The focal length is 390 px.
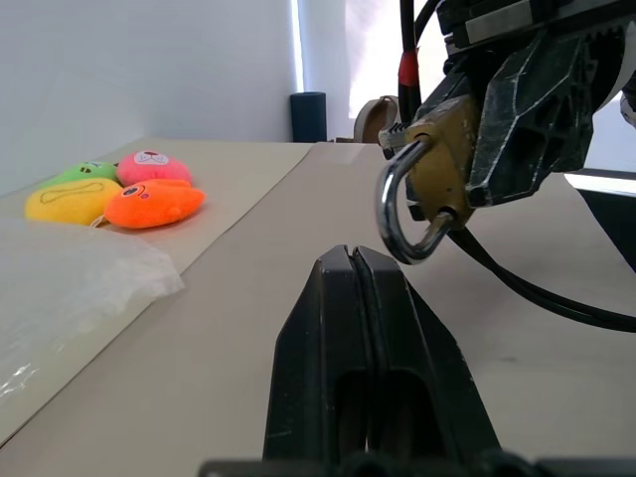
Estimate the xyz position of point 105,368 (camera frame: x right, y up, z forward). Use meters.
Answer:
(-0.141, -0.084, 0.259)

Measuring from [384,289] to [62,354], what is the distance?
233 millimetres

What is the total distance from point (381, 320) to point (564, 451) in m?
0.190

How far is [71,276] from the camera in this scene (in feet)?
0.891

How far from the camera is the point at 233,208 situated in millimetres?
476

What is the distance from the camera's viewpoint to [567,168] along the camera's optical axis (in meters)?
0.119

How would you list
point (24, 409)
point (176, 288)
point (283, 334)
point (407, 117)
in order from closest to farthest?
1. point (283, 334)
2. point (407, 117)
3. point (24, 409)
4. point (176, 288)

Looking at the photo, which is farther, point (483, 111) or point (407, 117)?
point (407, 117)

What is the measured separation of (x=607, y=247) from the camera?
35.1cm

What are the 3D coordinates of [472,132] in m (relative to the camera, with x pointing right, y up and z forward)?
(0.036, 0.026, 0.092)

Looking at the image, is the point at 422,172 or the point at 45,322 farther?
the point at 45,322

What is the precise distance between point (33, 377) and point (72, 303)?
1.97 inches

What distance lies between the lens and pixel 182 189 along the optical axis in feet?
1.488

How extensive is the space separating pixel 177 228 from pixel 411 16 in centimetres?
35.1

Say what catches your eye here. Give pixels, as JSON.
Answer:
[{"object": "silvery shackle", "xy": [397, 213]}]

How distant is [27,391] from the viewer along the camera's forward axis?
0.212 meters

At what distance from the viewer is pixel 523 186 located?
0.289 ft

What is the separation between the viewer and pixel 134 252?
0.312 meters
